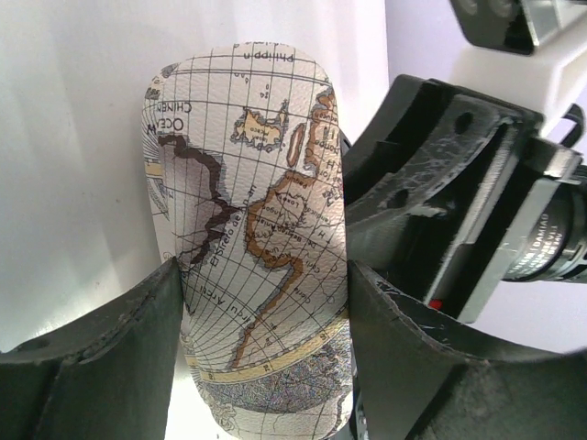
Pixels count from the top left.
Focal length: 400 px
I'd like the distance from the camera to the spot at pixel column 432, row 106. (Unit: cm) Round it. I'd estimate 17 centimeters.
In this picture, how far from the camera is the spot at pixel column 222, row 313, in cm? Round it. Somewhere near 13 centimeters.
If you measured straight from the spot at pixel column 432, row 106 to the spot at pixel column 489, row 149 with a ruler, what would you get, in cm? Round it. roughly 4 centimeters
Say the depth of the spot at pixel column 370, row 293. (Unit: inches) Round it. I'd estimate 4 inches.
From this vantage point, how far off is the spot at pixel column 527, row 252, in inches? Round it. Close to 7 inches.
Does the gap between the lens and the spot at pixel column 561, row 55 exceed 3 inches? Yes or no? Yes.
